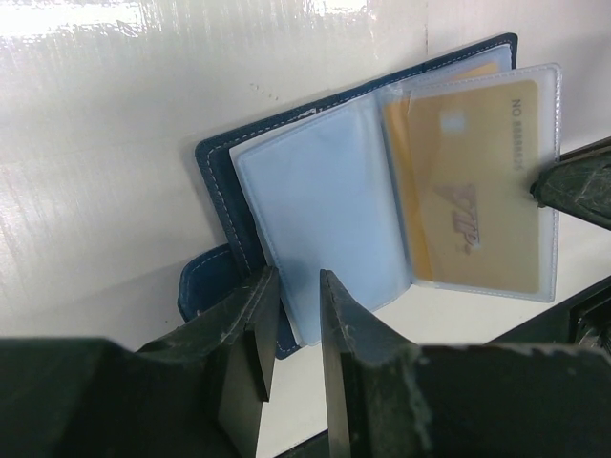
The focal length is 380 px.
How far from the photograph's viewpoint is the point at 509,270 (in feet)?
0.50

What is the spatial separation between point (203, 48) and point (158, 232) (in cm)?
6.2

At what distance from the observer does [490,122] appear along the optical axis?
0.13m

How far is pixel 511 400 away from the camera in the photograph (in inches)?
1.23

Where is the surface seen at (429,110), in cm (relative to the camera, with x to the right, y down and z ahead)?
(4.6, -4.8, 14.5)

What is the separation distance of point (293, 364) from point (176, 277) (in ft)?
0.25

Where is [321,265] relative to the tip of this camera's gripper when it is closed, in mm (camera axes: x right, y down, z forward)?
(9, -3, 4)

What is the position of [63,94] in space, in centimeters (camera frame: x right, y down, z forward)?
(-7.0, -3.9, 10.5)

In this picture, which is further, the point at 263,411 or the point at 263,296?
the point at 263,411

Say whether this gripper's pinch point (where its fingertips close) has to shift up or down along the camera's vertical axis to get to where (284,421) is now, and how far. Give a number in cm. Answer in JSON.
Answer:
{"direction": "down", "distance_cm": 8.0}

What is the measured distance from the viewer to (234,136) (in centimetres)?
12.8

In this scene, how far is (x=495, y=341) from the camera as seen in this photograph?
0.850ft

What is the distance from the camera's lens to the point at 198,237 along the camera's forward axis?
13.6cm

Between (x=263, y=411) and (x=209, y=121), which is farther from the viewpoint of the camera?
(x=263, y=411)

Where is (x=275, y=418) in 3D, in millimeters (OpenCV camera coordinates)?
(-17, 93, 187)

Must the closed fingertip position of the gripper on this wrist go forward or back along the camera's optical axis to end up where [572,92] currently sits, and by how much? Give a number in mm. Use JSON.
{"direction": "forward", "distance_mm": 57}

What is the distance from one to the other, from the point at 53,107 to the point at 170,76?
0.111 feet

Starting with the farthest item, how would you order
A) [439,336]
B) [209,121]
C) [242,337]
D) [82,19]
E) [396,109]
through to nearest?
[439,336], [396,109], [209,121], [82,19], [242,337]

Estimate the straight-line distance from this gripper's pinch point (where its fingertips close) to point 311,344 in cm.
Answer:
3.7

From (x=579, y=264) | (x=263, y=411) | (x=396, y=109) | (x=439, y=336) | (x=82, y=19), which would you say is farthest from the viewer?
(x=579, y=264)

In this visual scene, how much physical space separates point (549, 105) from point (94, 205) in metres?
0.15

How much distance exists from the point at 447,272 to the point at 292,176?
0.09m

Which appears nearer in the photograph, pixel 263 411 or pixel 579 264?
pixel 263 411

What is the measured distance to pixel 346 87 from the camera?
5.67 inches

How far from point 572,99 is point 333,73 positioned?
0.16 meters

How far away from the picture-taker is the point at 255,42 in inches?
4.87

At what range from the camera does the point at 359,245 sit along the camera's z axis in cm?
16.0
